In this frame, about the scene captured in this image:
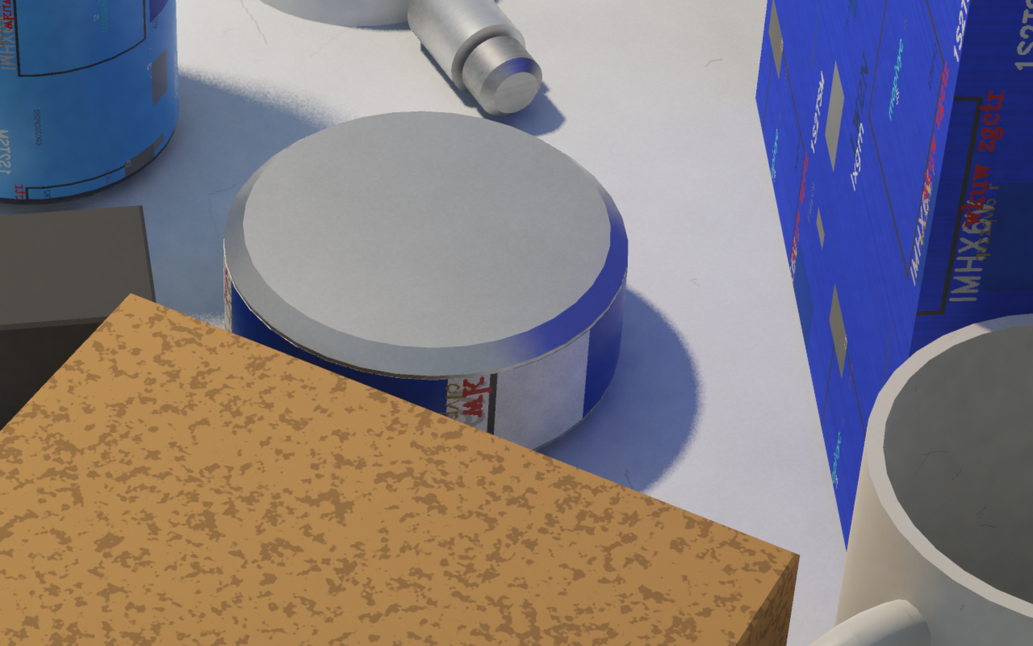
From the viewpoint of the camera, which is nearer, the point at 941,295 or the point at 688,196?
the point at 941,295

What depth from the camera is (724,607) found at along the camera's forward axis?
603mm

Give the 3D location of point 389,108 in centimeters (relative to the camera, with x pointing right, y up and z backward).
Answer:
(-3.0, 5.0, -77.3)

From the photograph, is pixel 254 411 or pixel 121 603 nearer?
pixel 121 603

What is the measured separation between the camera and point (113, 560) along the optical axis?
0.604m

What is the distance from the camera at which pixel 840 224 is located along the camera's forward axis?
672 millimetres

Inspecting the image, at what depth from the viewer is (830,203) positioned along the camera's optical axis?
26.92 inches

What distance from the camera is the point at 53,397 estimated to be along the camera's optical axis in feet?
2.086

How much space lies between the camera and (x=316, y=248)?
680 millimetres

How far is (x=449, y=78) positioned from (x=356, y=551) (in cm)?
20.1

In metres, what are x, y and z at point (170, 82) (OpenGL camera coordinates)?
(-0.078, 0.054, -0.744)

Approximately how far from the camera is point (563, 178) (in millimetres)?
701

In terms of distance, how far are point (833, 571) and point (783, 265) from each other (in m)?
0.095

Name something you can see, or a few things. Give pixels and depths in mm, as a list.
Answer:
- can (436, 269): 676 mm

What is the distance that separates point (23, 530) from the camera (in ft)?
1.996

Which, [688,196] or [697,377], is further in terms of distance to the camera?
[688,196]

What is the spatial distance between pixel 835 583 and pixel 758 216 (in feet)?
0.379

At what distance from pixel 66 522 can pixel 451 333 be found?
0.308ft
